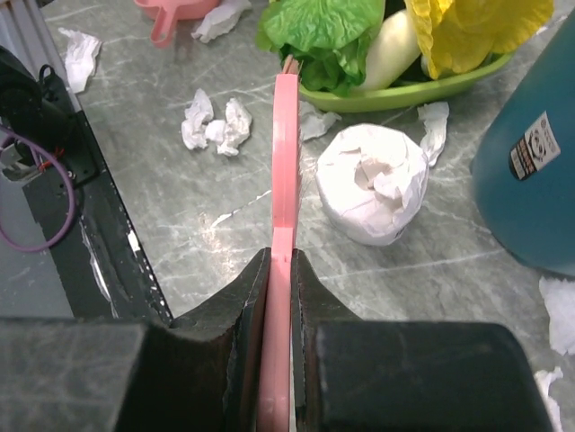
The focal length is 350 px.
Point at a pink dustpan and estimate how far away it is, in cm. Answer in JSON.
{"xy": [168, 18], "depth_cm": 51.9}
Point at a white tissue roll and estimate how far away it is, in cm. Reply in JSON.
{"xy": [372, 168], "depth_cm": 34.8}
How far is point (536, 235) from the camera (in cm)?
30.9
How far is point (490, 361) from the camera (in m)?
0.031
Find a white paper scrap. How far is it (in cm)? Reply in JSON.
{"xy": [83, 49], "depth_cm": 55.4}
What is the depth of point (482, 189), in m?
0.379
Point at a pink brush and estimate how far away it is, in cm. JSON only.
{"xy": [286, 175], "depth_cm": 13.1}
